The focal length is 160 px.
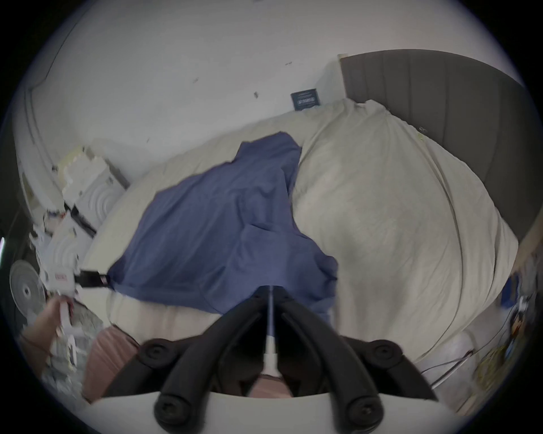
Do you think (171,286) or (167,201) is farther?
(167,201)

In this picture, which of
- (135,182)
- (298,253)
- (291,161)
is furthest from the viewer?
(135,182)

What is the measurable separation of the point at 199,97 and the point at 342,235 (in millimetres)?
1211

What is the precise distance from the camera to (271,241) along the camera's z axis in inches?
9.21

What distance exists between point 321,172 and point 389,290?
0.887 feet

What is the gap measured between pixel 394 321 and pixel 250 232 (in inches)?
9.56

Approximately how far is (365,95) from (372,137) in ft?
1.406

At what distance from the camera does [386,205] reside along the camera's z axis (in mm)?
235

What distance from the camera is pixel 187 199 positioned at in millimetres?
457

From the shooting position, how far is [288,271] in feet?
0.660

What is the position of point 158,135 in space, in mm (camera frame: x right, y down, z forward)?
(-931, -674, 991)

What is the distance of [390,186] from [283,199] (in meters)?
0.215

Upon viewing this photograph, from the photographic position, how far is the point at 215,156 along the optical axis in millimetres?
649

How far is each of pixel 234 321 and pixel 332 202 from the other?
268mm

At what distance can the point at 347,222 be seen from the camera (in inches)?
9.78

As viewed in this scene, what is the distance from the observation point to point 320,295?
7.13 inches

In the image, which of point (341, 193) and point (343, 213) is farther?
point (341, 193)

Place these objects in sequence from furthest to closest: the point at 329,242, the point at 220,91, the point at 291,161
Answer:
the point at 220,91, the point at 291,161, the point at 329,242

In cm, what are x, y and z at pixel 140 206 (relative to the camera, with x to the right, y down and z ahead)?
(-63.8, -5.0, 61.0)

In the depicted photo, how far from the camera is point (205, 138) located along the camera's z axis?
1063 millimetres

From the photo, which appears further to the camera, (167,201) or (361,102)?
(361,102)

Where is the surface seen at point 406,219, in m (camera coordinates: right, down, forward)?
(0.224, 0.004, 0.205)

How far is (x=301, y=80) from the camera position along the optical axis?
0.783m
